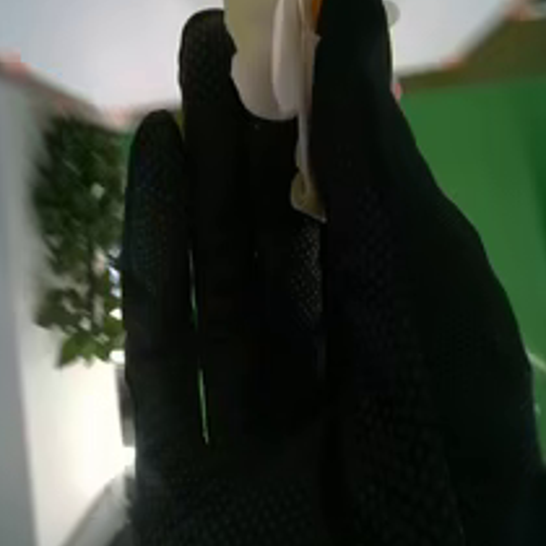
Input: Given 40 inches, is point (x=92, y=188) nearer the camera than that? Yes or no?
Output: No.
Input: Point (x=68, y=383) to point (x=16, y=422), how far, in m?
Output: 0.394 metres.
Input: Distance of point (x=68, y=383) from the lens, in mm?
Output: 2589 millimetres.
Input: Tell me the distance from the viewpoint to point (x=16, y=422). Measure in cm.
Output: 223.8 centimetres.
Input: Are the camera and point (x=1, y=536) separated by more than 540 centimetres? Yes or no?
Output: No.
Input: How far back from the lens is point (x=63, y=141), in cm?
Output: 231.7 centimetres.
